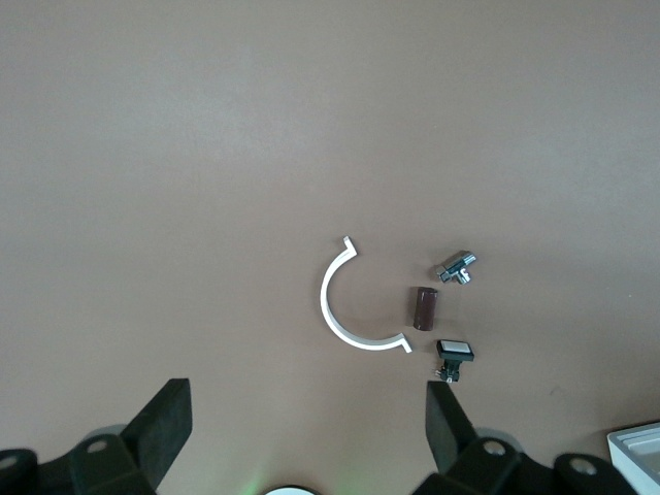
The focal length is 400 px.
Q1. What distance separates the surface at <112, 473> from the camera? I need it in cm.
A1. Roughly 9.6 cm.

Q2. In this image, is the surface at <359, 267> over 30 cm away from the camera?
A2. Yes.

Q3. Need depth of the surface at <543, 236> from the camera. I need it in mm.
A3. Roughly 590 mm.

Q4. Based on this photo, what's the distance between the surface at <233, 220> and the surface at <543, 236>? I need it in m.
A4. Roughly 0.465 m.

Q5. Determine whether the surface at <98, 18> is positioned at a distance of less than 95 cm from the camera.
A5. Yes.

